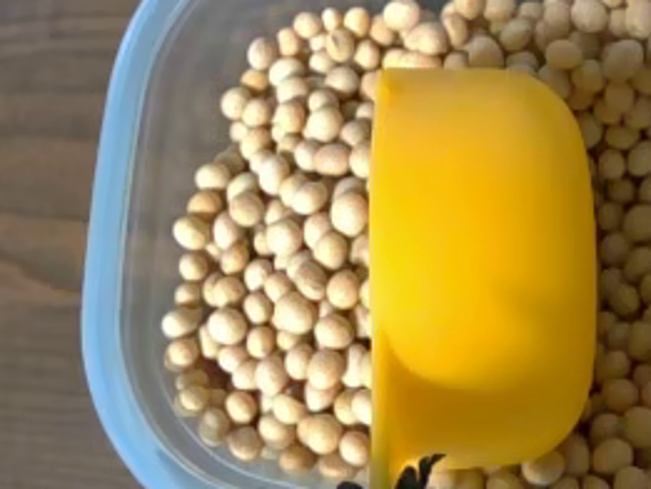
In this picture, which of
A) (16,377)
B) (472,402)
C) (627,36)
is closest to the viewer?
(472,402)

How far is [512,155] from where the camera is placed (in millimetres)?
113

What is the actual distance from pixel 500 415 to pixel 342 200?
59 millimetres

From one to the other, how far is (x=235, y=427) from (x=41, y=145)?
14.6 cm

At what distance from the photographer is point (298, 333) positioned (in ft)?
0.496

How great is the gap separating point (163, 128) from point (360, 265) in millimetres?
46

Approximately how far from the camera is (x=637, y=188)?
0.469 ft

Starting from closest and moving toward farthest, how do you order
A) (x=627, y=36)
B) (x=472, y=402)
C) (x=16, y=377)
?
(x=472, y=402) → (x=627, y=36) → (x=16, y=377)

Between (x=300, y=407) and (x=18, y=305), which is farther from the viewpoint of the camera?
(x=18, y=305)

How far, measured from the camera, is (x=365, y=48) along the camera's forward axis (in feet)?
0.530

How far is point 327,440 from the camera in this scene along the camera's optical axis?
0.468ft

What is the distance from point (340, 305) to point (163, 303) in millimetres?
34

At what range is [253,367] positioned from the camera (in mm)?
151

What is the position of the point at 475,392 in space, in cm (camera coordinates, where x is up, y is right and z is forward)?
(-2.0, 2.0, 10.8)

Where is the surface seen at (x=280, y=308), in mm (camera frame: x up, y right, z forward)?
(-12, -8, 153)

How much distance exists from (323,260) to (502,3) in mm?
59

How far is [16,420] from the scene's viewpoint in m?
0.244

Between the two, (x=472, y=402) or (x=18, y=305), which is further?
(x=18, y=305)

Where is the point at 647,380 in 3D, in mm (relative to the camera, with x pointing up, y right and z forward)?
(-23, 55, 134)

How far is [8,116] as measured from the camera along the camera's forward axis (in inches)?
10.37

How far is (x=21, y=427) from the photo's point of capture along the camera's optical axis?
0.795 feet

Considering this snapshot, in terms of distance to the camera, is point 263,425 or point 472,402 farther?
point 263,425

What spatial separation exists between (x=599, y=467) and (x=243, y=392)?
0.064 metres
